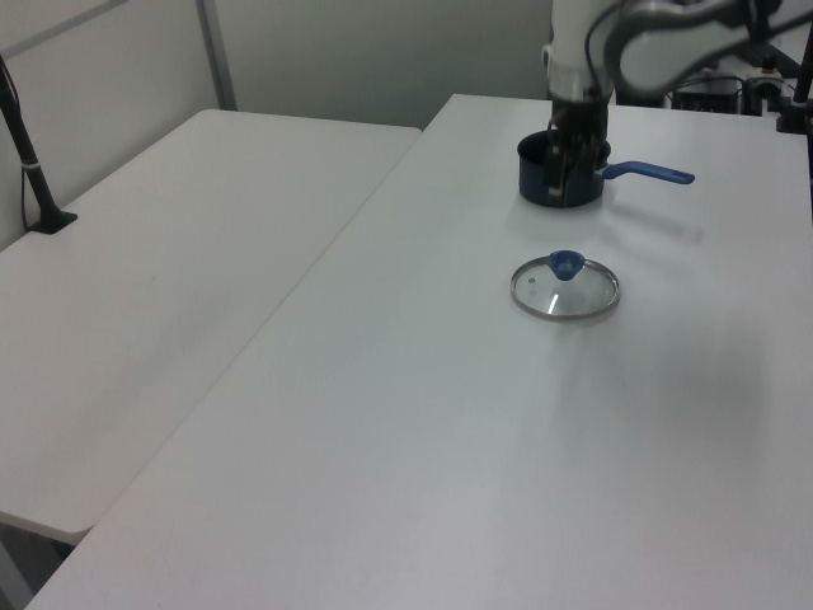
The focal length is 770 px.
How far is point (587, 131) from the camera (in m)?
1.05
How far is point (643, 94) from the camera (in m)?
0.90
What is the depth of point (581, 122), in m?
1.04
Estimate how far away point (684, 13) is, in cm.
83.9
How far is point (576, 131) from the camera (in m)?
1.05
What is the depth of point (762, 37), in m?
0.82
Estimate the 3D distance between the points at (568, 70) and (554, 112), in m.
0.08
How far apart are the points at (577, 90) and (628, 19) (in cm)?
14.2
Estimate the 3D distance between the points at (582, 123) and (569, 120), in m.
0.02
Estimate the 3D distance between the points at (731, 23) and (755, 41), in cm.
3.5
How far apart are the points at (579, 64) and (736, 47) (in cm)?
19.7
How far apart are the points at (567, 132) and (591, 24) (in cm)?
15.8
